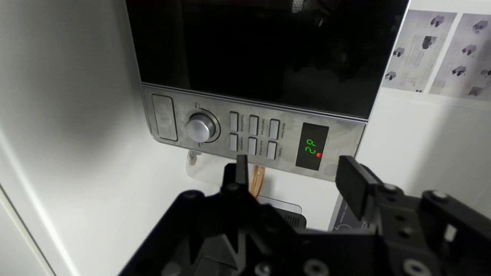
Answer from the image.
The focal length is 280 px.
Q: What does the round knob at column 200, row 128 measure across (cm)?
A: 3.3 centimetres, roughly.
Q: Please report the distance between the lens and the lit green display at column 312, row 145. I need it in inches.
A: Somewhere near 10.9 inches.
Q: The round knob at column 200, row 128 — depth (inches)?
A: It's 12.1 inches away.
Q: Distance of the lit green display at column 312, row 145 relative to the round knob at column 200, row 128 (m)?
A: 0.120 metres or so.
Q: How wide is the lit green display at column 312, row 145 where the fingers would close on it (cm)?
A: 2.4 centimetres wide.
